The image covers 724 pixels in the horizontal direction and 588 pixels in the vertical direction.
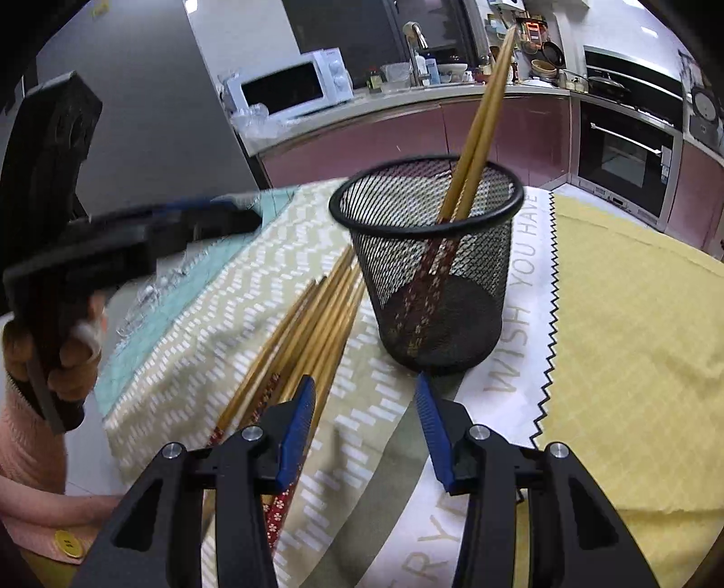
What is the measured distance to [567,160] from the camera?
145.4 centimetres

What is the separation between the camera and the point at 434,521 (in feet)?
0.329

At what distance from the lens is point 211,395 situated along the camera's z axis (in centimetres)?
18.6

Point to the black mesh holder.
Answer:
[430, 272]

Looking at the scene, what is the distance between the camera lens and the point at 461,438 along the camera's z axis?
78mm

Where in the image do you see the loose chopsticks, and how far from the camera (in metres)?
(299, 335), 0.202 metres

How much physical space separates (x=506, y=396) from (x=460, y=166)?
0.124 m

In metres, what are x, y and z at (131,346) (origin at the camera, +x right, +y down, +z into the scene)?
(-0.301, 0.043, 0.267)

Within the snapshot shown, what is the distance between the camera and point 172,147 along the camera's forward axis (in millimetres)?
477

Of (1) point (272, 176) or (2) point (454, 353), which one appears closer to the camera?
(2) point (454, 353)

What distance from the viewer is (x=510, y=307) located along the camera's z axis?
17.2cm

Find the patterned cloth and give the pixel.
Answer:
[181, 326]

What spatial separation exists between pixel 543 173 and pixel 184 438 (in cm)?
209.1

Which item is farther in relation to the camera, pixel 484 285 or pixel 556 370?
pixel 556 370

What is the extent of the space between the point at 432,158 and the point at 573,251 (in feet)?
0.506

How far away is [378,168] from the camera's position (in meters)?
0.143

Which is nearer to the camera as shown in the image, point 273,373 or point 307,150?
point 273,373

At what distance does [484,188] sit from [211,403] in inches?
9.02

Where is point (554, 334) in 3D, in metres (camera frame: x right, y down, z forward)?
(0.123, 0.014, 0.148)

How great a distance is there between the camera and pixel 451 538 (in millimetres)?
92
